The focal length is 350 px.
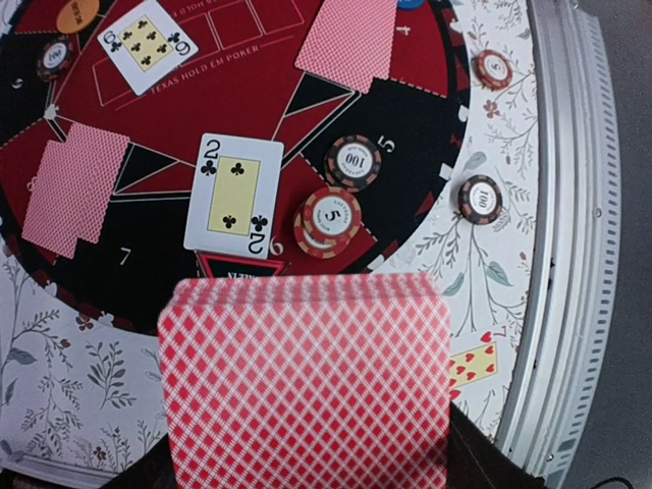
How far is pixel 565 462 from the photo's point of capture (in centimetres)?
28.5

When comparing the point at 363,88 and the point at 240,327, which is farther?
the point at 363,88

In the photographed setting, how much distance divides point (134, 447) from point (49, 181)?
238 millimetres

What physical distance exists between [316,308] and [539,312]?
0.984ft

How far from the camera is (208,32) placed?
24.4 cm

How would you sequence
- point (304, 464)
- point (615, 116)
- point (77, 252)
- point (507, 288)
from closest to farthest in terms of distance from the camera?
point (304, 464), point (77, 252), point (507, 288), point (615, 116)

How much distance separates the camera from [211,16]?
0.245 m

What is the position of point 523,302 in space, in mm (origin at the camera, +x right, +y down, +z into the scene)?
(182, 57, 277)

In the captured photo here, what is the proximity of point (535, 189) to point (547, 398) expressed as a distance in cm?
21.3

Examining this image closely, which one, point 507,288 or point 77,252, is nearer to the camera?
point 77,252

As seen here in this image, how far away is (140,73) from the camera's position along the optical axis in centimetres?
23.7

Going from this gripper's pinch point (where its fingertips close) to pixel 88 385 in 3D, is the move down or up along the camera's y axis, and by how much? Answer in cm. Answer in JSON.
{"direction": "down", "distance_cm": 7.2}

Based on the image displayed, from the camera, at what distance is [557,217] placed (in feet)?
0.926

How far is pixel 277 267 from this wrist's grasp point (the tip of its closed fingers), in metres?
0.161

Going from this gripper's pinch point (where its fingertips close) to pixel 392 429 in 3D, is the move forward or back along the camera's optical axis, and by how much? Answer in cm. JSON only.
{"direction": "back", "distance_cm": 2.6}

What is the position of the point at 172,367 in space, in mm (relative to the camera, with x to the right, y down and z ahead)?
(-28, 24, 58)

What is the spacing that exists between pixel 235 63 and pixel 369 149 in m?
0.127

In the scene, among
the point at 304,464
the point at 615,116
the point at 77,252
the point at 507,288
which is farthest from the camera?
the point at 615,116

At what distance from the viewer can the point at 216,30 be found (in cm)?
24.5

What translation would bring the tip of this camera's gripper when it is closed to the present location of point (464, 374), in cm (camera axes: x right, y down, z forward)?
(12.2, 6.5, 17.6)

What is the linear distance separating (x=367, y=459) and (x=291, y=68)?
26.5 centimetres

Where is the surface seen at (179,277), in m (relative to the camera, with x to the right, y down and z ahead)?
(-0.106, 0.028, 0.241)

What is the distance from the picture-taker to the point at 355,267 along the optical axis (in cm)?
25.7

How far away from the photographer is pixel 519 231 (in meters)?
0.277

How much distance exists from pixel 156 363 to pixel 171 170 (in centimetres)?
14.9

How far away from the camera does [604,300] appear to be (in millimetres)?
290
